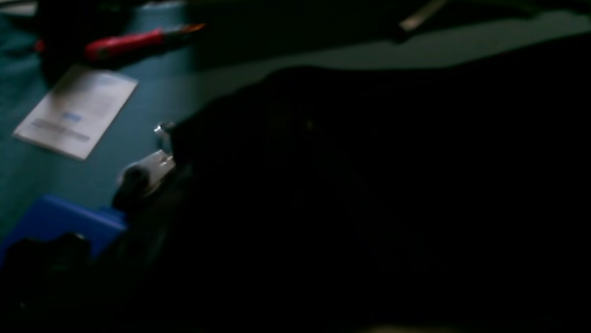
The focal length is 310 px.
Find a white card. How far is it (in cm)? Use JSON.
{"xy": [64, 126], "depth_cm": 27.2}
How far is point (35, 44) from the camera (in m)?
0.311
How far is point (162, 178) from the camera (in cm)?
24.6
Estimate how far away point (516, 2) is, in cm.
38.5
